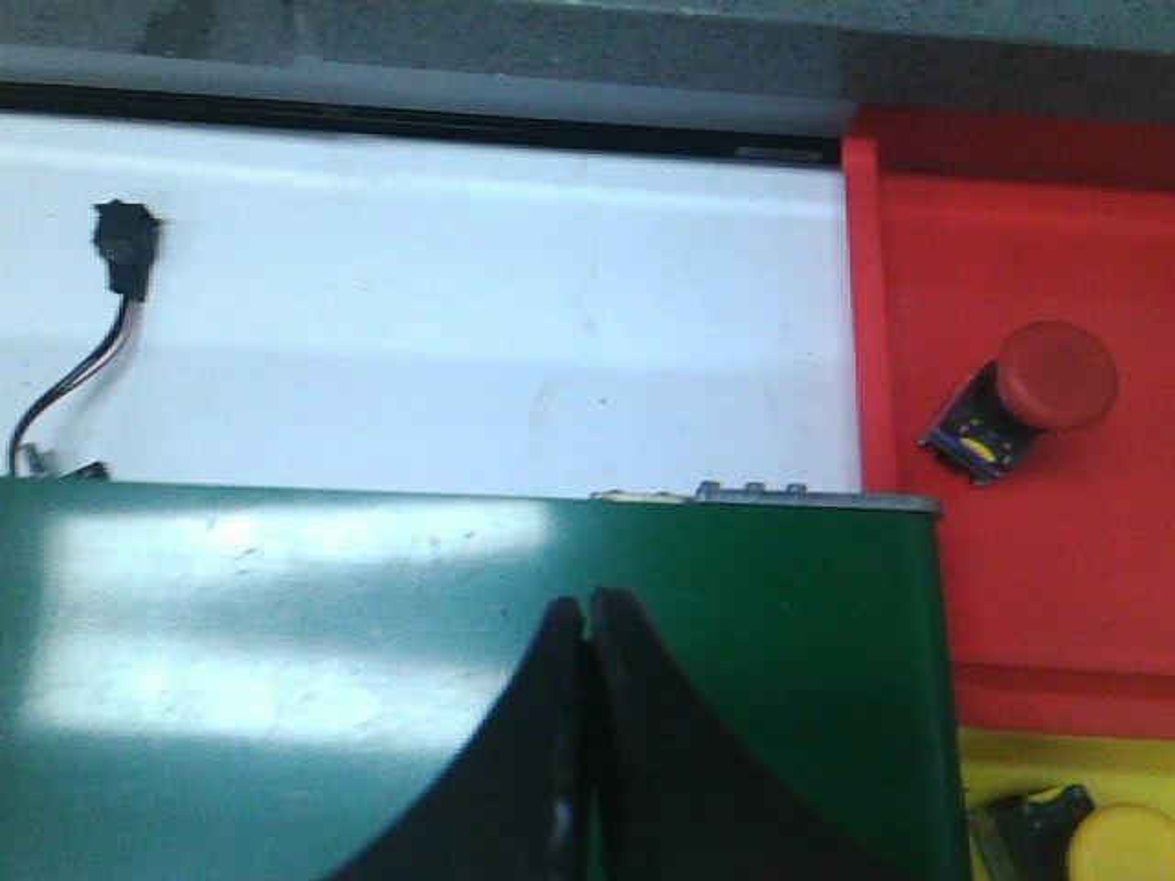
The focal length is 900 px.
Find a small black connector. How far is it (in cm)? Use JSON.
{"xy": [129, 230], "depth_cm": 35.8}
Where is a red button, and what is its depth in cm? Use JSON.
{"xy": [1054, 368], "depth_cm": 28.5}
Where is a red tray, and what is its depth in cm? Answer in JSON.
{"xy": [994, 224], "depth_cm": 38.6}
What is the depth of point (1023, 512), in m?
0.345
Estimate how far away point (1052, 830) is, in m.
0.269
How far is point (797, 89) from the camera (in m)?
0.338
